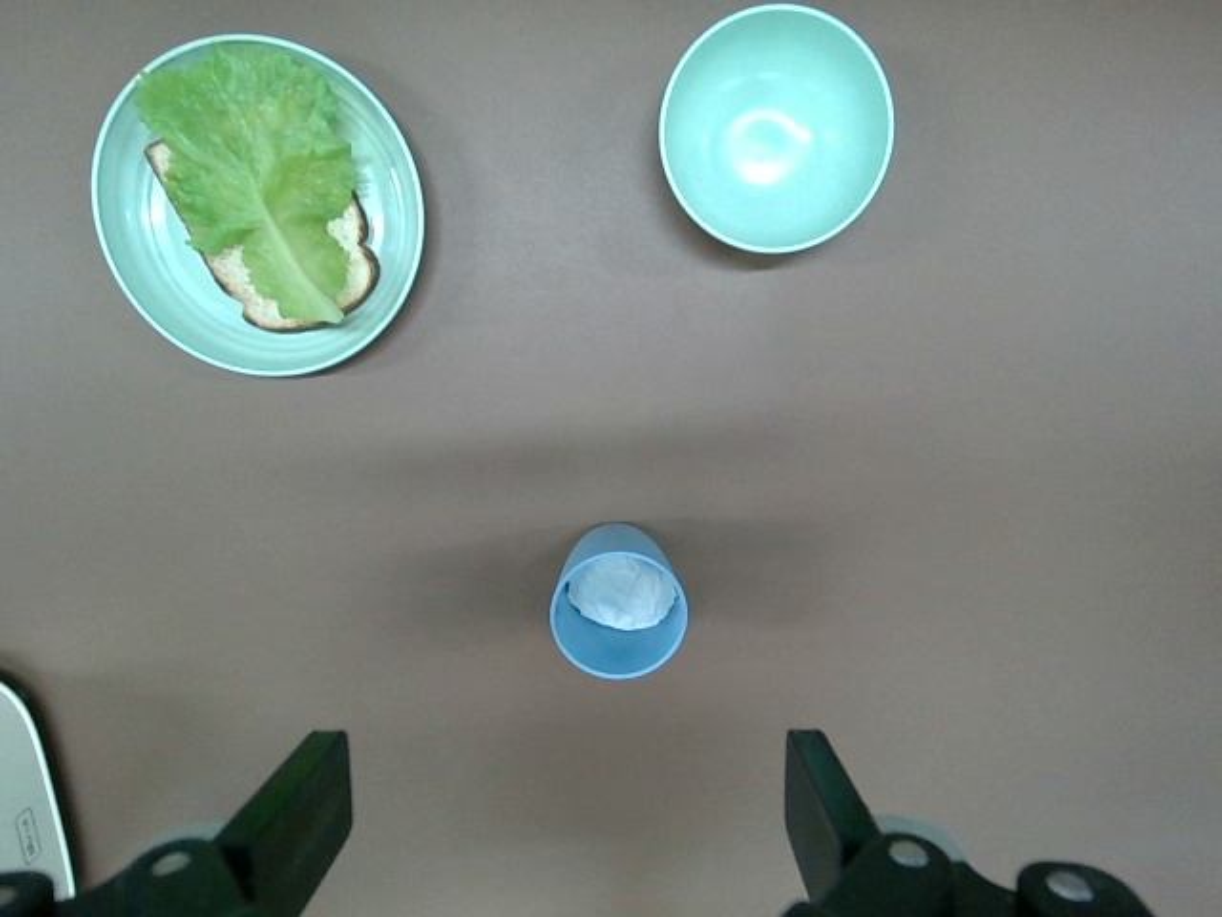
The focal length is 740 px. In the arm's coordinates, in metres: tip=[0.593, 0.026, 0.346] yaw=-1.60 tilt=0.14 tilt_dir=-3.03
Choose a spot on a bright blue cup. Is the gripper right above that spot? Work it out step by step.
Bright blue cup: pixel (600, 650)
Where the gripper would land: (590, 440)
Error right in the picture ≈ 0.003 m
Error up in the picture ≈ -0.118 m
Picture right, in the arm's axes = (cos(yaw), sin(yaw)) = (cos(-1.60), sin(-1.60)) = (-0.029, -1.000)
Picture up, in the arm's axes = (-sin(yaw), cos(yaw)) = (1.000, -0.029)
Move = error right × picture right + error up × picture up = 0.003 × (-0.029, -1.000) + (-0.118) × (1.000, -0.029) = (-0.118, 0.000) m
Target = tip + move = (0.593, 0.026) + (-0.118, 0.000) = (0.475, 0.026) m
Length of the move = √((-0.118)² + 0.000²) = 0.118 m
Lined up (within 0.02 m)? 0.118 ≥ 0.02, so no
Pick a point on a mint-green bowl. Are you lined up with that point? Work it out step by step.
Mint-green bowl: pixel (778, 113)
Where the gripper would land: (590, 440)
Error right in the picture ≈ 0.124 m
Error up in the picture ≈ 0.208 m
Picture right, in the arm's axes = (cos(yaw), sin(yaw)) = (cos(-1.60), sin(-1.60)) = (-0.029, -1.000)
Picture up, in the arm's axes = (-sin(yaw), cos(yaw)) = (1.000, -0.029)
Move = error right × picture right + error up × picture up = 0.124 × (-0.029, -1.000) + 0.208 × (1.000, -0.029) = (0.204, -0.130) m
Target = tip + move = (0.593, 0.026) + (0.204, -0.130) = (0.797, -0.104) m
Length of the move = √(0.204² + (-0.130)²) = 0.242 m
Lined up (within 0.02 m)? 0.242 ≥ 0.02, so no
